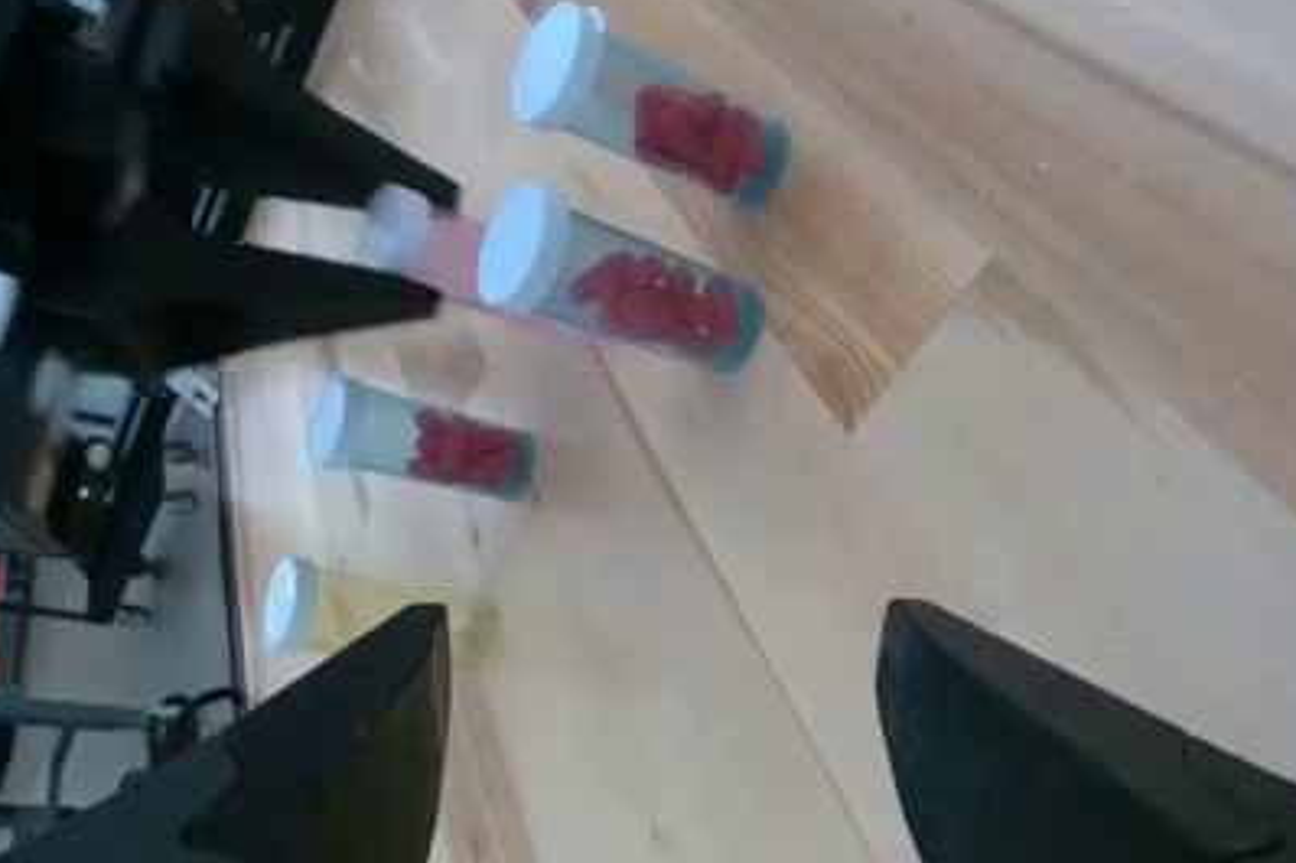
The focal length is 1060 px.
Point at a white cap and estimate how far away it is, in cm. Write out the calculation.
Position in the image: (568, 40)
Endpoints: (539, 124), (579, 3)
Span in the image = √((579 - 539)² + (124 - 3)²) = 127 px
True span ≈ 2.6 cm
Distance from the camera = focal length · true span / span in the image = 1060 · 2.6 / 127 = 21.7 cm
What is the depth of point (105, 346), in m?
0.235
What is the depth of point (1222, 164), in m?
0.153
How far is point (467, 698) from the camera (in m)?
0.317
